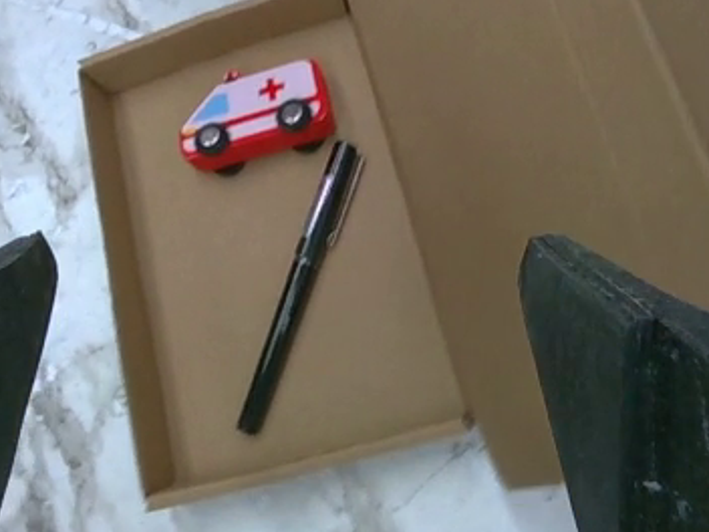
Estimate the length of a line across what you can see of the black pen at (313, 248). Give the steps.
Real size: about 12.9 cm
Edge pixels: (247, 431), (351, 145)
Size in pixels = sqrt((351 - 247)^2 + (431 - 145)^2) = 304 px
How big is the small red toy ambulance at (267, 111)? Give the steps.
Real size: about 7.0 cm
Edge pixels: (180, 138), (327, 94)
Size in pixels = sqrt((327 - 180)^2 + (138 - 94)^2) = 153 px
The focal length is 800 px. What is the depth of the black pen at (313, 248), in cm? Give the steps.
Depth = focal length * real size / size in pixels = 800 * 12.9 / 304 = 33.9 cm
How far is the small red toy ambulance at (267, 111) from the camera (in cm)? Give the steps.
Depth = focal length * real size / size in pixels = 800 * 7.0 / 153 = 36.6 cm
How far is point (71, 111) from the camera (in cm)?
40.5
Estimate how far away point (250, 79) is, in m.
0.367
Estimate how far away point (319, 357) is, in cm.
33.8
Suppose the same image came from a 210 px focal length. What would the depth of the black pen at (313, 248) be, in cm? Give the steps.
Depth = focal length * real size / size in pixels = 210 * 12.9 / 304 = 8.9 cm
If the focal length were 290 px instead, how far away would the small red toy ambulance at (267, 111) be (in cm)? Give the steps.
Depth = focal length * real size / size in pixels = 290 * 7.0 / 153 = 13.3 cm
